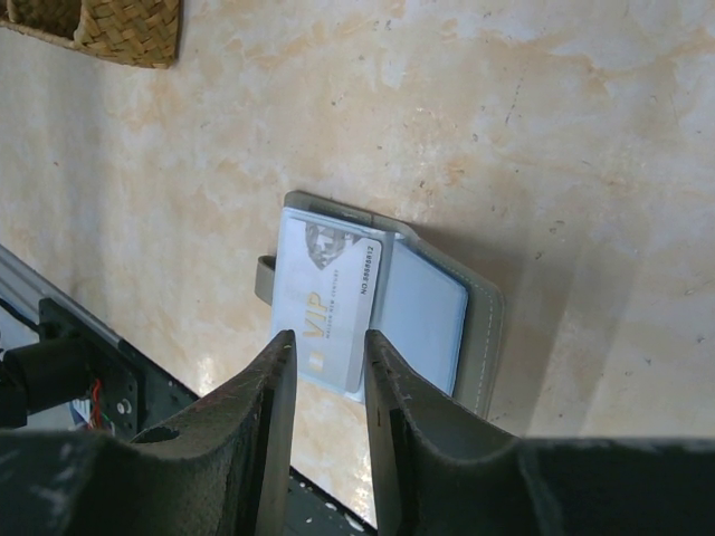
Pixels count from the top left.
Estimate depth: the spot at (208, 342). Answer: ~34.7 cm.
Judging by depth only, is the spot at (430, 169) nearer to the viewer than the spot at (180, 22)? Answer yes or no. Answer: Yes.
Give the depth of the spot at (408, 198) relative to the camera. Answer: ~22.8 cm.
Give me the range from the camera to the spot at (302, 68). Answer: ~25.3 cm.
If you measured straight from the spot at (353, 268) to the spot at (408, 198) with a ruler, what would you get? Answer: ~4.3 cm.
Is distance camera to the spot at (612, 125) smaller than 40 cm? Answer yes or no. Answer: Yes.
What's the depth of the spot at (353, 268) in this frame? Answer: ~23.9 cm.
